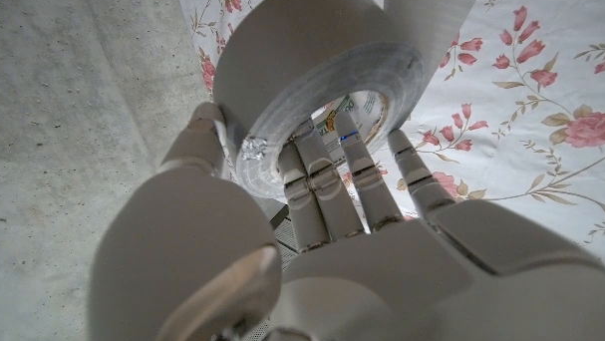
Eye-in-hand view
Prompt: The surface at (498,175) vs the surface at (531,61), which is nearer the lens?
Response: Between the surface at (498,175) and the surface at (531,61), the one that comes first in depth is the surface at (531,61).

Prompt: Find the real distance, not the image one, between the surface at (555,38) and the surface at (138,60).
Response: Measured in 3D, the distance from the surface at (555,38) to the surface at (138,60) is 1007 millimeters.

Prompt: Could you tell me how far apart the surface at (128,178) and the surface at (105,64) really are?
Response: The straight-line distance between the surface at (128,178) and the surface at (105,64) is 344 millimeters.

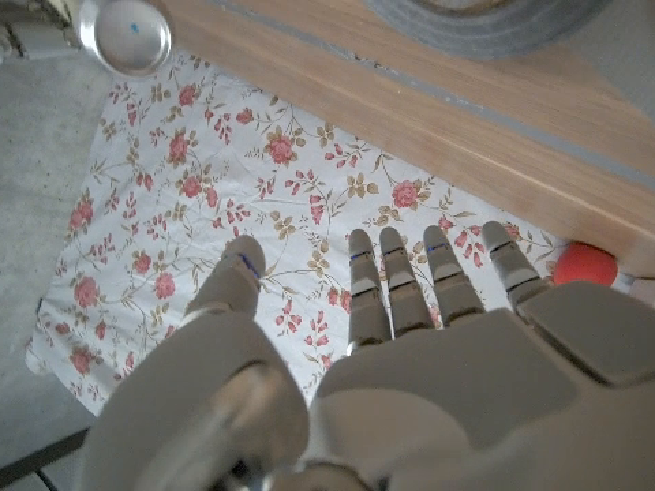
Prompt: The surface at (52,153) vs the surface at (651,89), which is nearer the lens?
Response: Between the surface at (52,153) and the surface at (651,89), the one that comes first in depth is the surface at (651,89).

Prompt: Find the real distance, not the image one, between the surface at (651,89) and the surface at (415,62).
Response: Measured in 3D, the distance from the surface at (651,89) to the surface at (415,62) is 180 millimeters.

Prompt: Could you tell me how far apart the surface at (491,131) and the surface at (52,153) really are?
Response: The straight-line distance between the surface at (491,131) and the surface at (52,153) is 1145 millimeters.

